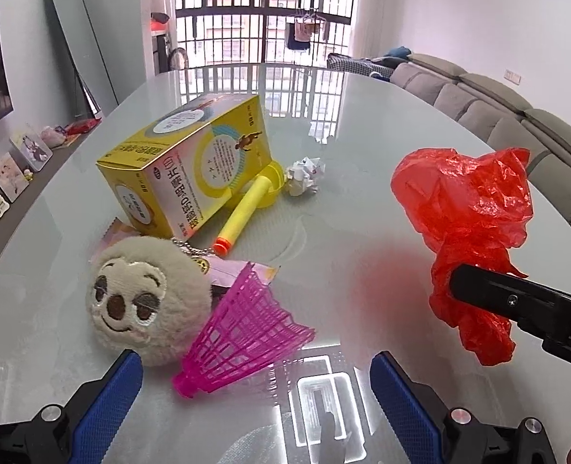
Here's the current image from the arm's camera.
Query: is there a crumpled paper ball here
Return JSON.
Result: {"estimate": true}
Query: Point to the plush face keychain. Return JSON.
Result: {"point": [144, 303]}
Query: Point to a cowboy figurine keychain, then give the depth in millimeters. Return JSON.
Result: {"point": null, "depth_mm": null}
